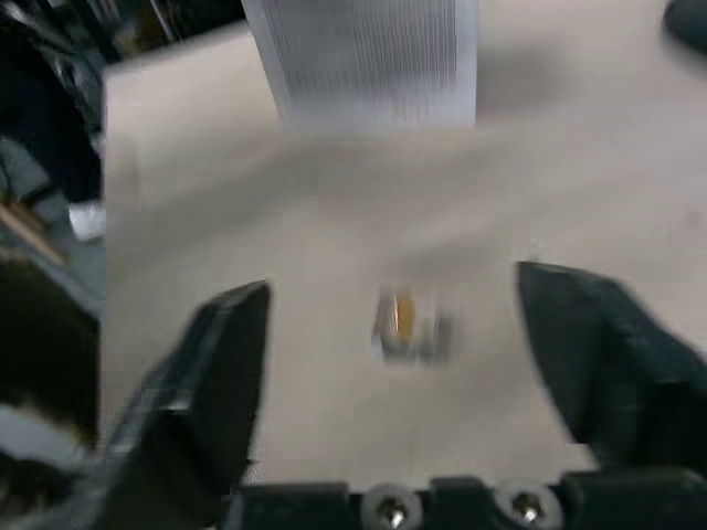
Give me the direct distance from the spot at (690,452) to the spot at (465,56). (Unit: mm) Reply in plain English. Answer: The distance is about 279mm.
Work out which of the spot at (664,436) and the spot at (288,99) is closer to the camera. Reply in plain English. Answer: Going with the spot at (664,436).
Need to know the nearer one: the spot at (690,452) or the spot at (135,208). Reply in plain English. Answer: The spot at (690,452) is the nearer one.
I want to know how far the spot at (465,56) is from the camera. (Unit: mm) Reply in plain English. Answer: The depth is 285mm.
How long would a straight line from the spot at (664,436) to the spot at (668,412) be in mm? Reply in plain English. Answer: 4mm
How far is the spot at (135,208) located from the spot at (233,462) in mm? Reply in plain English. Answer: About 306mm apart.
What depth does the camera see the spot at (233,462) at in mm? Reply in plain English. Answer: The spot at (233,462) sits about 75mm away.
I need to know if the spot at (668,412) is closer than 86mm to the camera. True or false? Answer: true
